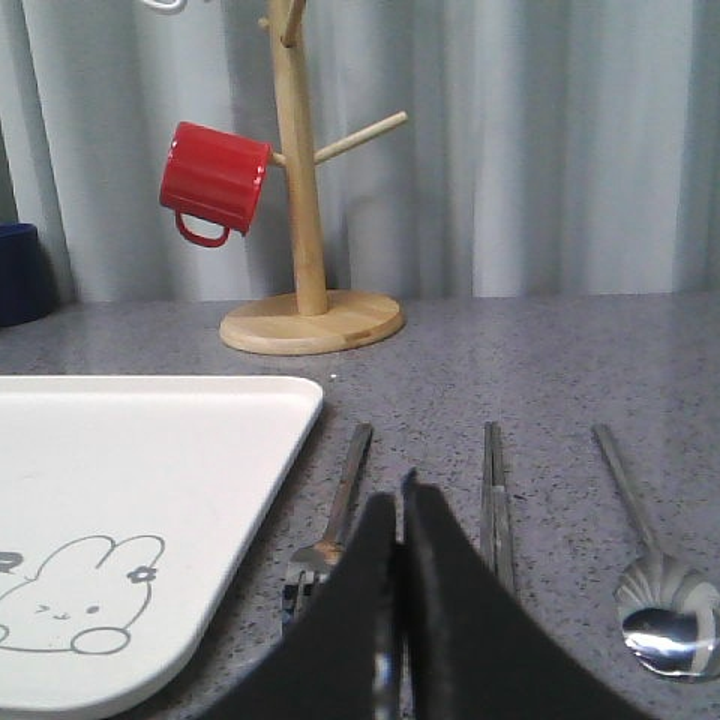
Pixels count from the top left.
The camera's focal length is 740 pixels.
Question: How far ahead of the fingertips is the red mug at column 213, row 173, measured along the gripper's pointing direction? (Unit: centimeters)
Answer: 42.9 centimeters

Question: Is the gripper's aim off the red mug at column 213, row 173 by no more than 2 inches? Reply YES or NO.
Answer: NO

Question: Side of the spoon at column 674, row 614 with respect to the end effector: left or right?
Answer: right

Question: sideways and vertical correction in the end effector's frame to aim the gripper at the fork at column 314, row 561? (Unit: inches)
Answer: 1.2 inches to the left, 3.8 inches down

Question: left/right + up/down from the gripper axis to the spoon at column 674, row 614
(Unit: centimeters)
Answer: 9.1 centimeters to the right, 10.2 centimeters down

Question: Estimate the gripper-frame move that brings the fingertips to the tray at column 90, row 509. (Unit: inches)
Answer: 5.7 inches to the left, 4.9 inches down, 7.8 inches forward

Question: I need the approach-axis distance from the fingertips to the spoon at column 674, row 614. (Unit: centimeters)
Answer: 10.5 centimeters

